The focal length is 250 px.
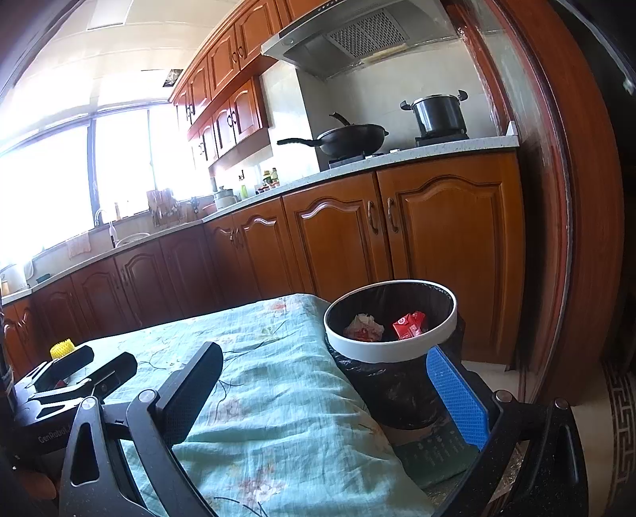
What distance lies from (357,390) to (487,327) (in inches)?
25.21

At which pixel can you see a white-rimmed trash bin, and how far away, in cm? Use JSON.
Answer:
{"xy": [392, 350], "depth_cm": 26.5}

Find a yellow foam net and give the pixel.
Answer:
[62, 347]

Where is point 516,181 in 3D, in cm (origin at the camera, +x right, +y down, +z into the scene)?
(52.3, -24.8, 47.0)

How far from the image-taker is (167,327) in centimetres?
52.4

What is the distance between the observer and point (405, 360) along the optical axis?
266 millimetres

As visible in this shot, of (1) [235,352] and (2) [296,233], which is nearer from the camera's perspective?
(1) [235,352]

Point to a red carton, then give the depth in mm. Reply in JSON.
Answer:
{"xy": [409, 324], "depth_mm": 336}

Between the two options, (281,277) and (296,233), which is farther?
(281,277)

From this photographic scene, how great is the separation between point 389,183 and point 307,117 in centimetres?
75.5

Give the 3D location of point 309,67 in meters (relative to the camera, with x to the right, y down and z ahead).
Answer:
(-0.077, -1.197, 1.048)

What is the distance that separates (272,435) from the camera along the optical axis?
190 mm

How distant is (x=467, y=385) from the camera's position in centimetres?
7.0

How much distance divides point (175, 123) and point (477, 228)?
2680 millimetres

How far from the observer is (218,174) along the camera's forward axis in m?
2.22

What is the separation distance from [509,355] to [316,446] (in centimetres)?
81.9

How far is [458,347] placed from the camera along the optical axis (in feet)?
0.93

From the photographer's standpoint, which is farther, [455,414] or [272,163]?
[272,163]

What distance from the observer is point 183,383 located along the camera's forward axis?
73 mm

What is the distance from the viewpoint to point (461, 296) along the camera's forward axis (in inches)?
27.56
